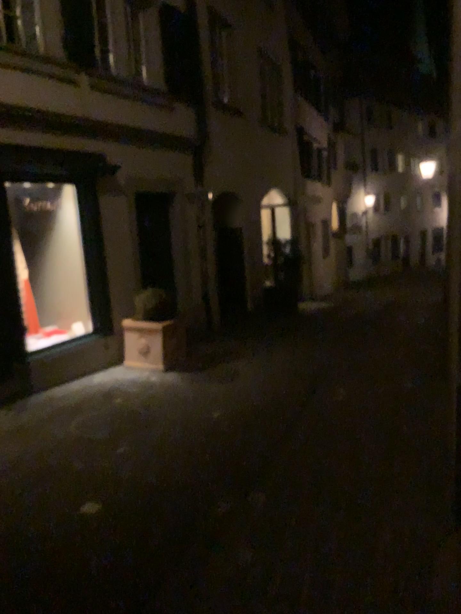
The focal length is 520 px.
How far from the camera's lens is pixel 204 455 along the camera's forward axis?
3.49 meters

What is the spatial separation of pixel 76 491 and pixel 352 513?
1573 millimetres

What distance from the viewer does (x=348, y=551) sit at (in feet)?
7.75

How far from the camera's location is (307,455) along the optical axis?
342 centimetres

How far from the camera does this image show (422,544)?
2373 mm

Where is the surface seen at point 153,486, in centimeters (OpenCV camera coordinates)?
(-45, 110, 308)

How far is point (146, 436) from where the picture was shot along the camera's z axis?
3.85 metres

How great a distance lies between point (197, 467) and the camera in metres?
3.32

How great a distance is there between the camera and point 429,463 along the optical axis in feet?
10.4

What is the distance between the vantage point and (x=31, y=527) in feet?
8.85

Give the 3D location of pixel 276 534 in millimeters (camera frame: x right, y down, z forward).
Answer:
(228, 1148, 2555)

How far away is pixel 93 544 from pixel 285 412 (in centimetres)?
208

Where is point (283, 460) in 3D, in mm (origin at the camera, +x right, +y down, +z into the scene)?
(348, 1037, 3381)

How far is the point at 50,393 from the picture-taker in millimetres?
4977

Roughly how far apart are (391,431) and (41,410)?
289 cm
